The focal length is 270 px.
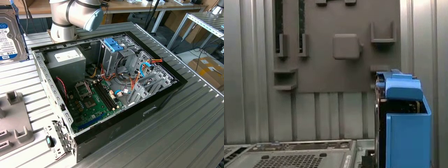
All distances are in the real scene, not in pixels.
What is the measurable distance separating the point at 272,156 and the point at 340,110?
12.6 centimetres

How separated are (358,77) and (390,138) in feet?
1.110

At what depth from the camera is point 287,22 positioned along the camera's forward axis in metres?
0.452

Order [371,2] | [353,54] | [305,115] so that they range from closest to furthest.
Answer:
[353,54] < [371,2] < [305,115]

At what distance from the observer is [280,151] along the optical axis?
0.427 meters

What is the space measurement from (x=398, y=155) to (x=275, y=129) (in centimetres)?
39.5

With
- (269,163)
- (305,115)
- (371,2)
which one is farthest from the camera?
(305,115)

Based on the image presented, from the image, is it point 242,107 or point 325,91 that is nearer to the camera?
point 325,91

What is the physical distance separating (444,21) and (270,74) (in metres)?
0.303

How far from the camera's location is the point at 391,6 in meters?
0.431

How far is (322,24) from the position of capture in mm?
446

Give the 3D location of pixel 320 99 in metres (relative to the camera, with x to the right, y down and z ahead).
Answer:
(-0.024, 0.025, 0.468)

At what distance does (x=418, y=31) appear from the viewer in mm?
434

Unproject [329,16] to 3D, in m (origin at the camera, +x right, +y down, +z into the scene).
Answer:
(-0.011, -0.110, 0.443)

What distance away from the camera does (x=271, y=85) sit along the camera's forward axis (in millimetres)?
479

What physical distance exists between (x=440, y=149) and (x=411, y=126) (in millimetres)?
377

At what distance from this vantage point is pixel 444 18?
0.426 metres

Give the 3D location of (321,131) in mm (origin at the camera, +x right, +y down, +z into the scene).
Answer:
(-23, 79, 473)

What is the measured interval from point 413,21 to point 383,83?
1.091ft

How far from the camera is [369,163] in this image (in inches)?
5.54

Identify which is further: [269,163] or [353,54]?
[269,163]

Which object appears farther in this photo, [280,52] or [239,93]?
[239,93]

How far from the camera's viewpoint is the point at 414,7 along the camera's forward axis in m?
0.431
